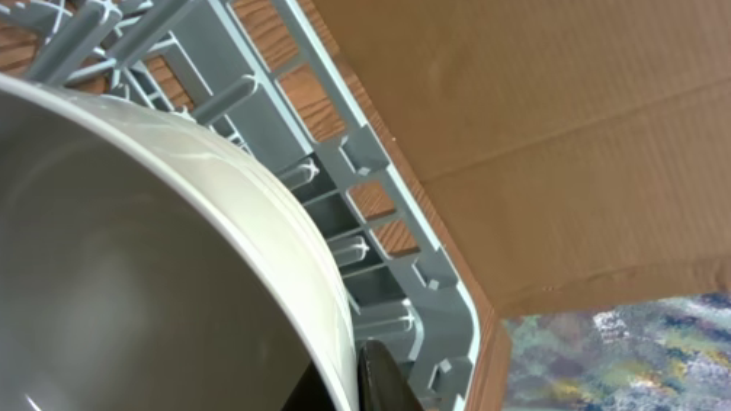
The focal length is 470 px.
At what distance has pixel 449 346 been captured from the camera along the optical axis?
0.309 metres

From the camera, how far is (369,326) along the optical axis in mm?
325

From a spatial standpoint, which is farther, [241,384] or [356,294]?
[356,294]

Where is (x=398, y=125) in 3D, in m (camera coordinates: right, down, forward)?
(0.035, -0.085, 0.502)

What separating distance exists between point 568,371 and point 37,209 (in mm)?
638

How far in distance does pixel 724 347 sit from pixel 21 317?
0.624 metres

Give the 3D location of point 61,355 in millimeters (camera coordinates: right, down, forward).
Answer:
(-74, 36, 113)

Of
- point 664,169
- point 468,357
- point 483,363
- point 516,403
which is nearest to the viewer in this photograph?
point 468,357

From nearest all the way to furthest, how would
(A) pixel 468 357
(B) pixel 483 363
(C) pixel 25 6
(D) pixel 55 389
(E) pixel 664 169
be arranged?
1. (D) pixel 55 389
2. (C) pixel 25 6
3. (A) pixel 468 357
4. (E) pixel 664 169
5. (B) pixel 483 363

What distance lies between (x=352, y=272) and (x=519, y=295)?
1.012 feet

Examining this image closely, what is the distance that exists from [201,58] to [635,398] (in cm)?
62.2

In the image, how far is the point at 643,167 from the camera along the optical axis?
17.13 inches

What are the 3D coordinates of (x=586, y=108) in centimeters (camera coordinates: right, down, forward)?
(19.8, -8.8, 42.5)

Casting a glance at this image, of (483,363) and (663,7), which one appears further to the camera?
(483,363)

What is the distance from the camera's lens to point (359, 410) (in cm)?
7.0

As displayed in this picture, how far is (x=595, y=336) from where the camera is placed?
1.844ft

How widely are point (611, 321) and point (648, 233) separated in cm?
13.1

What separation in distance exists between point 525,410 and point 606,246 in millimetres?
309

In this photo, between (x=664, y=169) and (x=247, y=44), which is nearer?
(x=247, y=44)

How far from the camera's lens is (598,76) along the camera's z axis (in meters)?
0.408

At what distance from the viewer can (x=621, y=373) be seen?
578mm

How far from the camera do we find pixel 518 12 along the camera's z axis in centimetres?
40.3

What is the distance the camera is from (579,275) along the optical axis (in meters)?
0.519
